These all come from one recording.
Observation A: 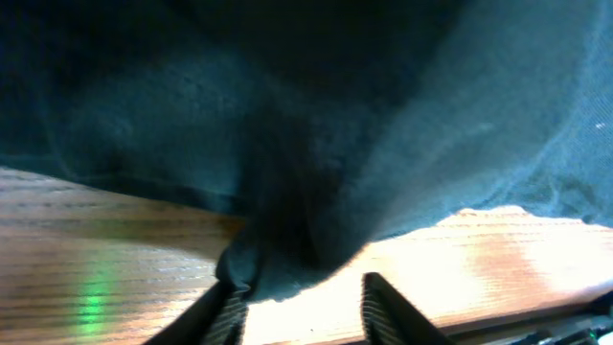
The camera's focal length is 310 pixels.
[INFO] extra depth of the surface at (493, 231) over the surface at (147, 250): 6.2 centimetres.
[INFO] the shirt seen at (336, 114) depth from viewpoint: 8.3 centimetres.
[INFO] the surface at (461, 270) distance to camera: 17.1 centimetres.
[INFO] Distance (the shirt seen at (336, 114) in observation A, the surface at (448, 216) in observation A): 6.9 centimetres.
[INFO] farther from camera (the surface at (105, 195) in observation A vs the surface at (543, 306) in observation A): The surface at (543, 306) in observation A.
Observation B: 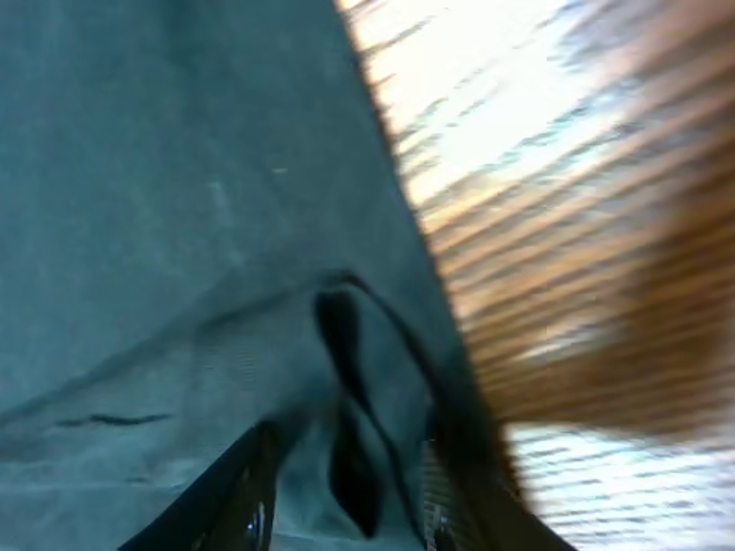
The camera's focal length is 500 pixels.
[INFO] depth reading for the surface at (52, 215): 13.1 centimetres.
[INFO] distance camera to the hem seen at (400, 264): 9.1 centimetres.
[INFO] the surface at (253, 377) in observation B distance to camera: 11.2 centimetres.
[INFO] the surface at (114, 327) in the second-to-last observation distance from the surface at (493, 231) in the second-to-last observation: 16.0 centimetres.
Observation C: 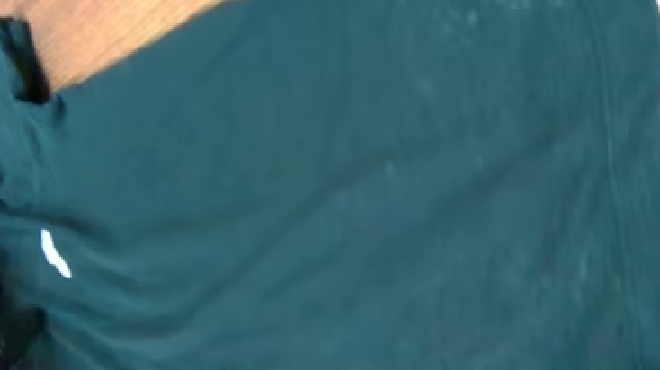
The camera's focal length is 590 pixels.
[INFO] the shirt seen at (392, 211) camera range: 27.7 centimetres.
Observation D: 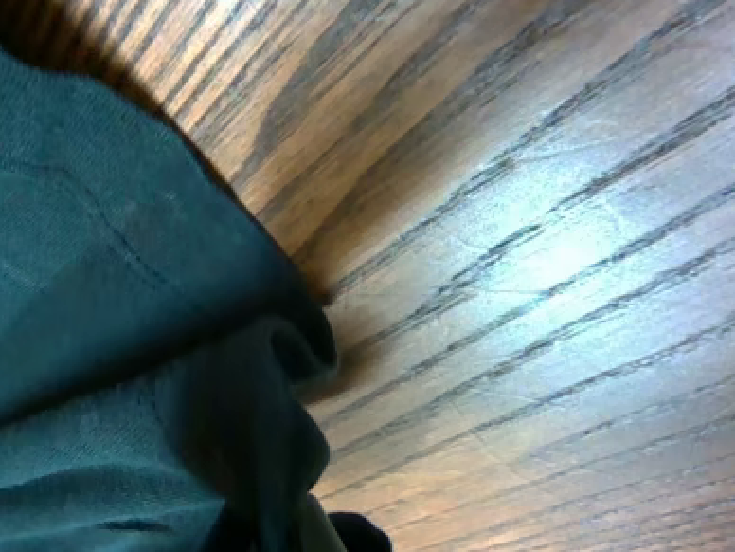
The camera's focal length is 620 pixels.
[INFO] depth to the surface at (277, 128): 8.8 centimetres.
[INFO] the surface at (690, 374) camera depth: 10.5 centimetres.
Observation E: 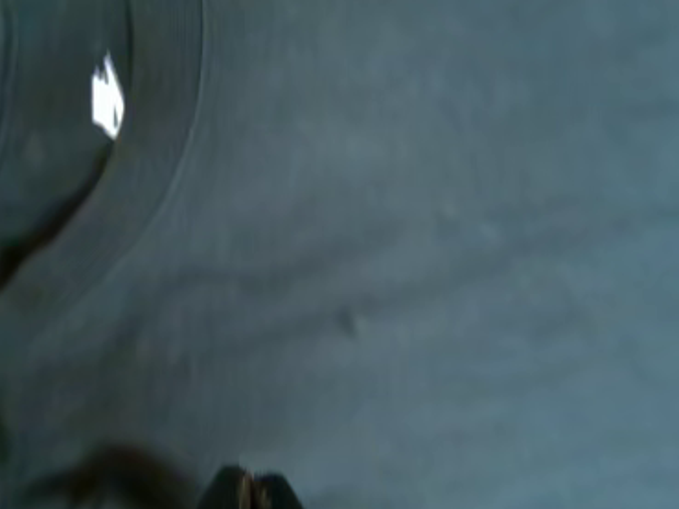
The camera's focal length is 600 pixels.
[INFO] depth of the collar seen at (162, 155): 15.2 centimetres.
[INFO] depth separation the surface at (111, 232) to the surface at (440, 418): 4.0 centimetres.
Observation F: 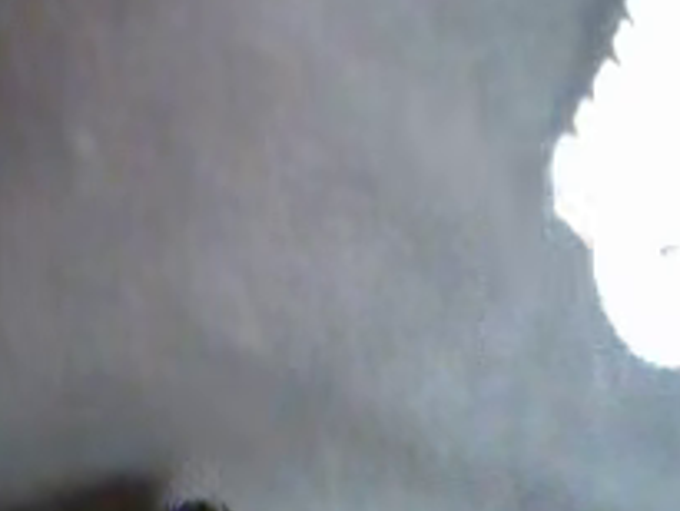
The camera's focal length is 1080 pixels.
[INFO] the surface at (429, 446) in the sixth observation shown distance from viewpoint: 12.1 centimetres.
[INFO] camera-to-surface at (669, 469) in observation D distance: 11.9 centimetres.
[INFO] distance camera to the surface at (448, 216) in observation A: 12.1 centimetres.
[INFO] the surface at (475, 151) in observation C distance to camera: 24.7 centimetres.
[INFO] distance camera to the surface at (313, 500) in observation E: 19.4 centimetres.
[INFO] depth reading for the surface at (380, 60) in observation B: 8.0 centimetres.
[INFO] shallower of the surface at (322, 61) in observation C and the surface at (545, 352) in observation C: The surface at (545, 352) in observation C.
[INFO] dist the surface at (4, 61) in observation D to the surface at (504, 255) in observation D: 7.9 centimetres.
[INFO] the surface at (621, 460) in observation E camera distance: 21.6 centimetres.
